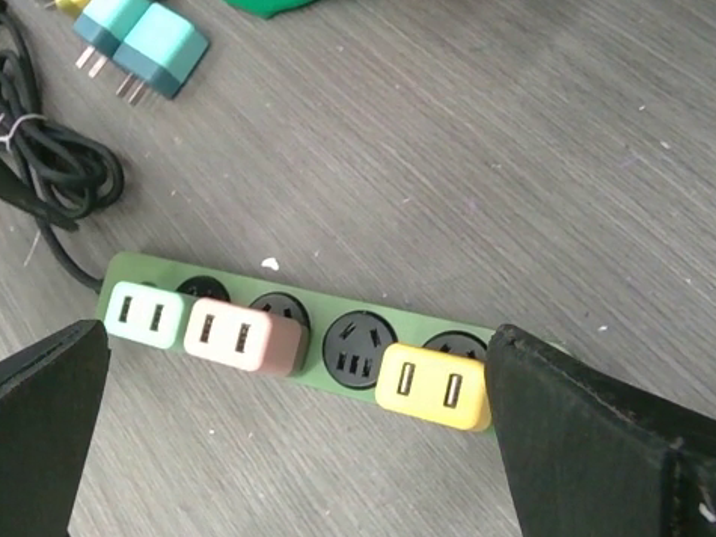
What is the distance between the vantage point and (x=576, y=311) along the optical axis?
12.15 inches

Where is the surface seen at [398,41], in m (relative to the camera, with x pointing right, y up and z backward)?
(0.022, 0.127, -0.366)

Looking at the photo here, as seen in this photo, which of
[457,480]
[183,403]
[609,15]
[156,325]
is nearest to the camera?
[156,325]

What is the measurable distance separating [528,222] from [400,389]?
122mm

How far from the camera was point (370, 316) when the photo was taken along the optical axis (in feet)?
1.00

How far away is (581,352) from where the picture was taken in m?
0.30

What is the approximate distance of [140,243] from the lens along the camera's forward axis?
1.276 feet

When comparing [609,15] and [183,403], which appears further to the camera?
[183,403]

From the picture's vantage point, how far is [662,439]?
8.4 centimetres

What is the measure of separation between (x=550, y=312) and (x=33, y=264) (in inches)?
12.53

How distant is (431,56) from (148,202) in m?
0.19

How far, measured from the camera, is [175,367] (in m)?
0.36

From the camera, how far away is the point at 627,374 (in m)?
0.30

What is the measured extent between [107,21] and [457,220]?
24.3 centimetres

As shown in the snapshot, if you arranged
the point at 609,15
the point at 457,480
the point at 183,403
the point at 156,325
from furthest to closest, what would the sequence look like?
the point at 183,403
the point at 609,15
the point at 457,480
the point at 156,325

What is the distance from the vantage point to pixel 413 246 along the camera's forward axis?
0.34 metres

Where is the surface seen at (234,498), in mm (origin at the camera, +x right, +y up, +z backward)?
(-65, -120, -337)

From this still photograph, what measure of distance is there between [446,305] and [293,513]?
12.9 centimetres

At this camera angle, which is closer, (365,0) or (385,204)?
(385,204)

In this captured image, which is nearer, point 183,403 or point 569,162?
point 569,162

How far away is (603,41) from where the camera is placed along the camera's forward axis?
0.33m

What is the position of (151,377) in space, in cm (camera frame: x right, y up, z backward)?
(-11.9, -6.3, -36.7)

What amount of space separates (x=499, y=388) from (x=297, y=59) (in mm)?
291
